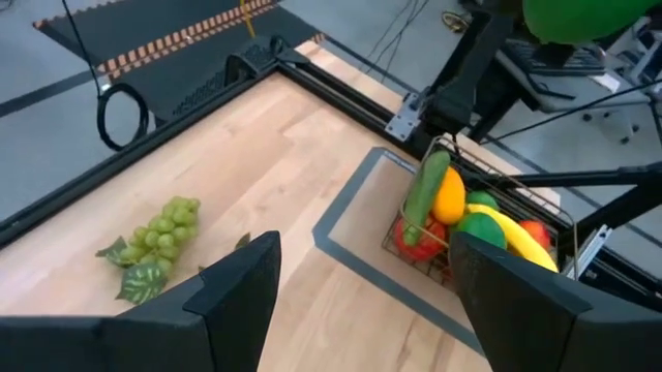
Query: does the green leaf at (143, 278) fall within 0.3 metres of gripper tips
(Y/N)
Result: N.
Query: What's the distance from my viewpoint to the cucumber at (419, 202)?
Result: 0.497 metres.
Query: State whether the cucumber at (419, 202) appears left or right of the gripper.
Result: Right.
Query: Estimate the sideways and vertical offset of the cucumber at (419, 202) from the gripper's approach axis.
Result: Right: 0.115 metres; down: 0.132 metres.
